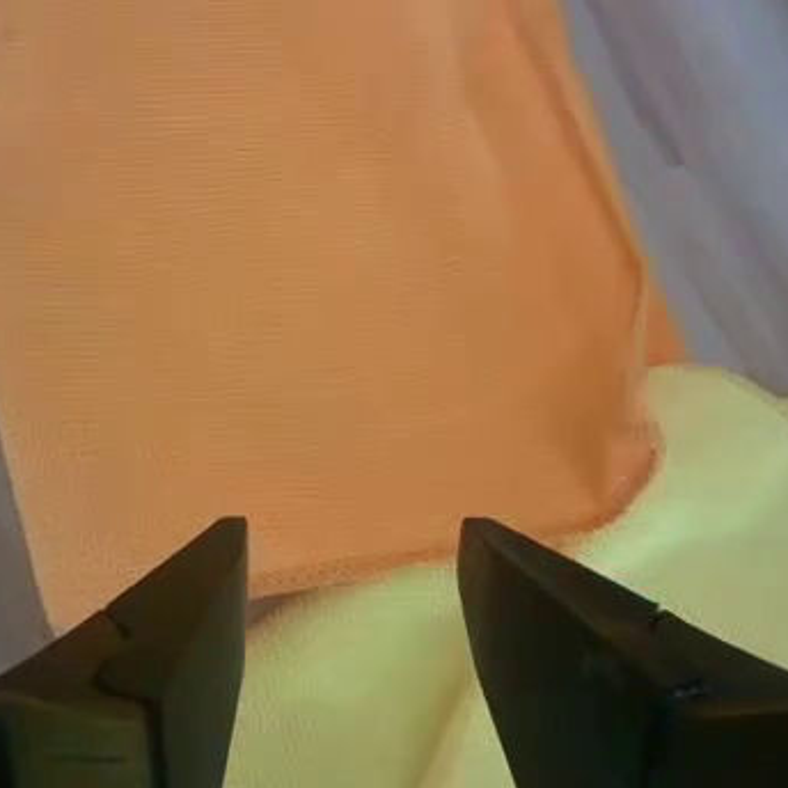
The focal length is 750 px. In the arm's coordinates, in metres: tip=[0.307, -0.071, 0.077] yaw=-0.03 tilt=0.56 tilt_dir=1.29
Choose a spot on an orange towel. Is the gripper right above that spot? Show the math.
Orange towel: pixel (282, 276)
Spot straight below the gripper: (272, 548)
Offset right in the image ≈ 0.003 m
Offset up in the image ≈ 0.077 m
Image right, in the arm's axes = (cos(yaw), sin(yaw)) = (cos(-0.03), sin(-0.03)) = (1.000, -0.030)
Image up, in the arm's axes = (-sin(yaw), cos(yaw)) = (0.030, 1.000)
Move = offset right × image right + offset up × image up = 0.003 × (1.000, -0.030) + 0.077 × (0.030, 1.000) = (0.005, 0.077) m
Target = tip + move = (0.307, -0.071) + (0.005, 0.077) = (0.312, 0.006) m
Length of the move = √(0.005² + 0.077²) = 0.077 m
Lined up (within 0.02 m)? 0.077 ≥ 0.02, so no
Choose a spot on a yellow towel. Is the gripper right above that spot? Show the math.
Yellow towel: pixel (741, 550)
Spot straight below the gripper: (272, 548)
Offset right in the image ≈ 0.133 m
Offset up in the image ≈ 0.000 m
Image right, in the arm's axes = (cos(yaw), sin(yaw)) = (cos(-0.03), sin(-0.03)) = (1.000, -0.030)
Image up, in the arm's axes = (-sin(yaw), cos(yaw)) = (0.030, 1.000)
Move = offset right × image right + offset up × image up = 0.133 × (1.000, -0.030) + 0.000 × (0.030, 1.000) = (0.133, -0.004) m
Target = tip + move = (0.307, -0.071) + (0.133, -0.004) = (0.440, -0.075) m
Length of the move = √(0.133² + (-0.004)²) = 0.133 m
Lined up (within 0.02 m)? 0.133 ≥ 0.02, so no
